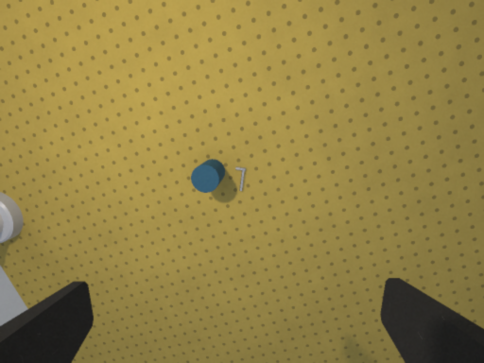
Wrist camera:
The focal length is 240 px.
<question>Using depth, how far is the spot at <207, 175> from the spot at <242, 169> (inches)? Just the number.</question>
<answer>2.5</answer>
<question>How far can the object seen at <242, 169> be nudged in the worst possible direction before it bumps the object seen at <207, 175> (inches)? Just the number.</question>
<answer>0.6</answer>
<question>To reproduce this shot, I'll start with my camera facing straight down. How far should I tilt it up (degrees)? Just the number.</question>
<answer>15</answer>
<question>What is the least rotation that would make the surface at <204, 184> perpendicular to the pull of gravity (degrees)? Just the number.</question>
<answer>0</answer>
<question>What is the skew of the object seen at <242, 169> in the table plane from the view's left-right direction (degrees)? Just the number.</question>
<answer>83</answer>
